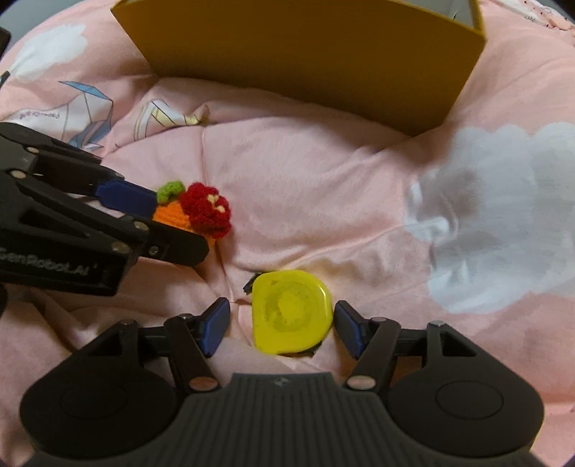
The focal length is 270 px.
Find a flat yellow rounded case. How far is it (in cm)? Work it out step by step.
Pixel: (291, 312)
Opposite edges: (251, 315), (333, 308)
Apparent size = √((333 − 251)² + (315 − 308)²) = 82 px
Physical size ≈ 4.2 cm
Depth = focal length × physical size ÷ apparent size = 270 × 4.2 ÷ 82 = 13.8 cm
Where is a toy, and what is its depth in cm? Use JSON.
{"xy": [204, 212], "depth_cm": 15.1}
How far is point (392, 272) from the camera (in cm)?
15.2
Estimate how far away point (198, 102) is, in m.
0.206
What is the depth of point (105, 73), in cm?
18.0
